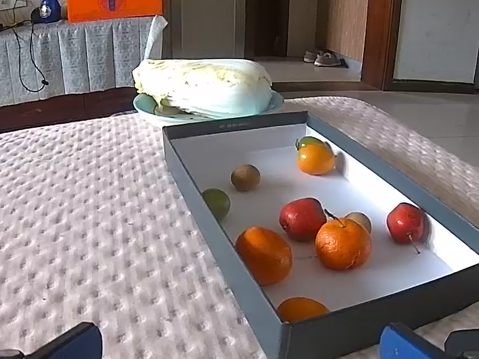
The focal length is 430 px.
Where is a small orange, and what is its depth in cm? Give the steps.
Location: (315, 158)
Edge pixels: (297, 159), (335, 159)
Apparent size = 335 - 297 = 38 px
Real size ≈ 3.9 cm
Distance from the camera = focal length × real size / apparent size = 430 × 3.9 / 38 = 44.1 cm
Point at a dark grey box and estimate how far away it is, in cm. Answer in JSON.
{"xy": [335, 344], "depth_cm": 22.7}
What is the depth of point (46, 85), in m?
1.614
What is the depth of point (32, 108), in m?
1.643
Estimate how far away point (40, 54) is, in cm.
153.2
